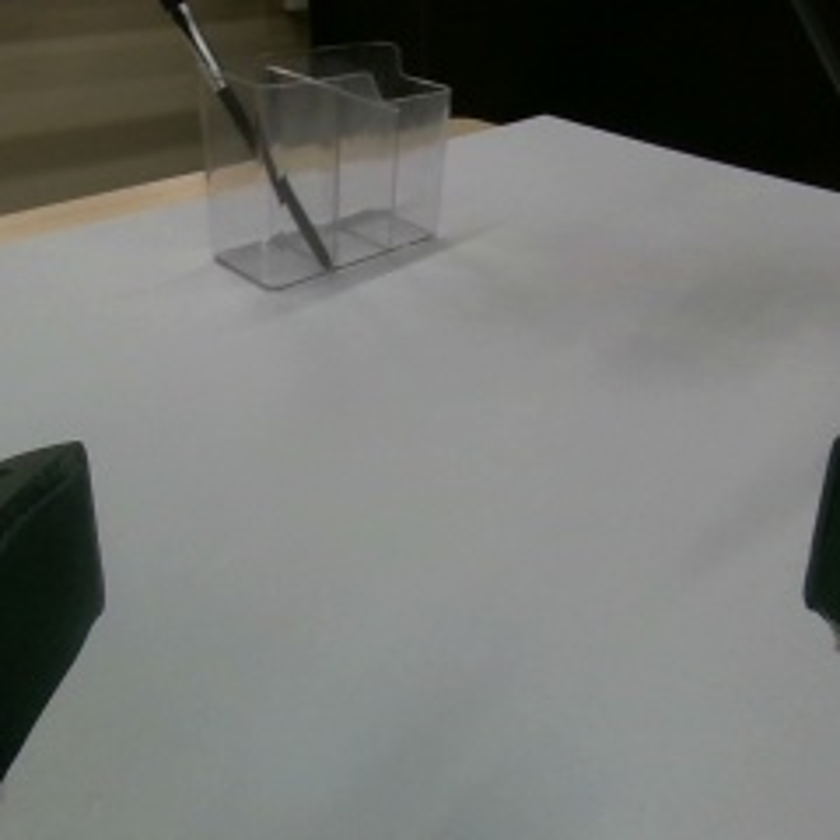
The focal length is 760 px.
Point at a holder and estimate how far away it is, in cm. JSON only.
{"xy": [348, 117], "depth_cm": 36.9}
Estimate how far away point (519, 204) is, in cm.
51.2
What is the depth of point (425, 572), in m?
0.24
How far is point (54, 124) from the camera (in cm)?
144.3
